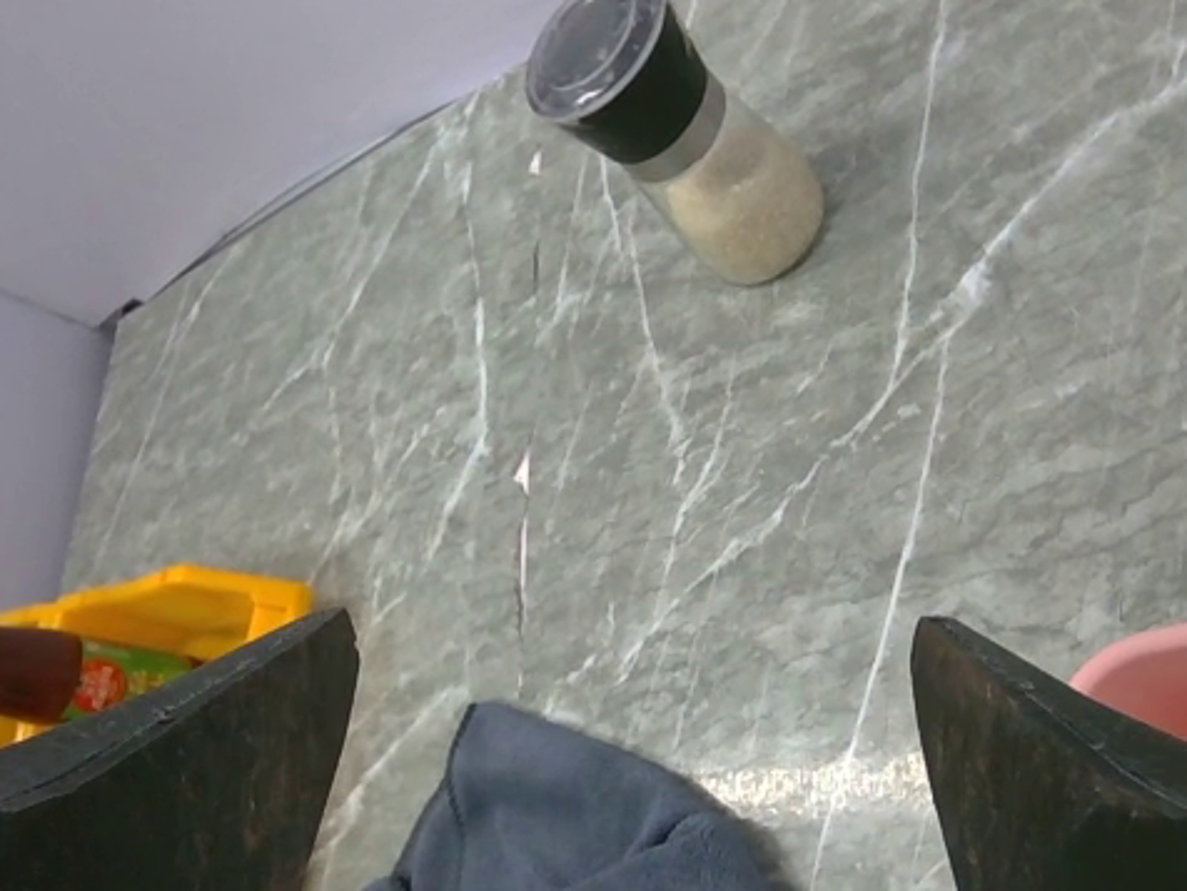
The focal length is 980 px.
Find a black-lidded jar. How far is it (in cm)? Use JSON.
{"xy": [619, 78], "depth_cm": 33.5}
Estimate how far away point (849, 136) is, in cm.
43.7
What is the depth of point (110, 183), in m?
0.736
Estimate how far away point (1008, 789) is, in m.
0.108
